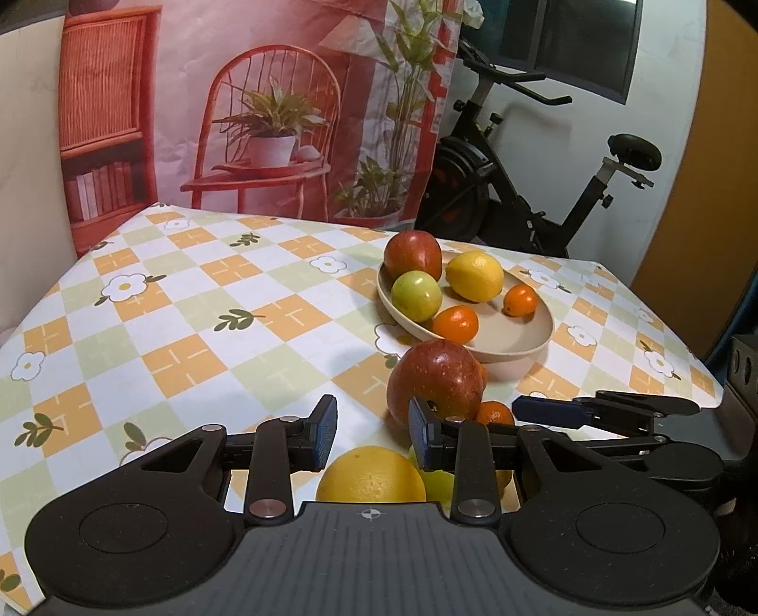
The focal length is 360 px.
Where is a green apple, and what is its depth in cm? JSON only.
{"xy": [417, 296], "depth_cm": 31.6}
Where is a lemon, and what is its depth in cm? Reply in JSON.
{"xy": [474, 275], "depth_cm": 36.3}
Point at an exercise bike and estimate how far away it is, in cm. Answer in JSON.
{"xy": [456, 208], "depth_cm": 140.6}
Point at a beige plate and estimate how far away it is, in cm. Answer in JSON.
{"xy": [503, 339], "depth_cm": 35.0}
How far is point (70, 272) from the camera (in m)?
0.318
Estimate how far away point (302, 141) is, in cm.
88.1
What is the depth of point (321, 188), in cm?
102.9
